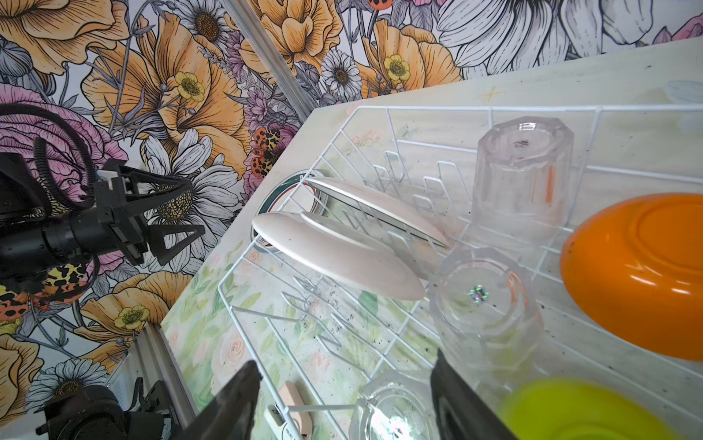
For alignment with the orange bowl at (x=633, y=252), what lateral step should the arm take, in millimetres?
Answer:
Estimate: 195 mm to the right.
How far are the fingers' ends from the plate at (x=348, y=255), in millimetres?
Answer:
114 mm.
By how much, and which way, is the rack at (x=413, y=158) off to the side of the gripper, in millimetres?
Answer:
From here, 128 mm to the right.
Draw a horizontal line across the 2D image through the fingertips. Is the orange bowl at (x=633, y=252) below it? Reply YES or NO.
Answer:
NO.
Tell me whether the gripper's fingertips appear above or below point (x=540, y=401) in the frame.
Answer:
In the frame, the gripper's fingertips are above point (x=540, y=401).
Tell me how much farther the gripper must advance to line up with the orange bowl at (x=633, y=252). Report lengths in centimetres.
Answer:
Approx. 8 cm.
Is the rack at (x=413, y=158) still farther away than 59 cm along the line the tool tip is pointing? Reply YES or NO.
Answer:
NO
